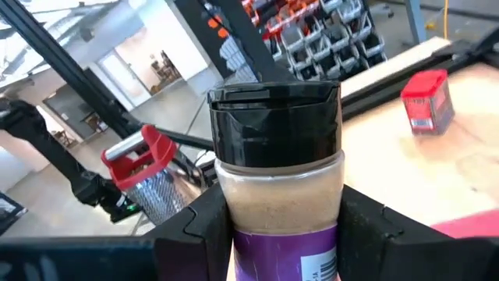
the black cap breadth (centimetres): 2.2
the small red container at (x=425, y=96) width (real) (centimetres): 6.9
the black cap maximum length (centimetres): 3.8
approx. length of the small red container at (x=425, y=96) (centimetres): 10.1
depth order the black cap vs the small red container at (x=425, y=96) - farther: small red container
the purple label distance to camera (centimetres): 7.5
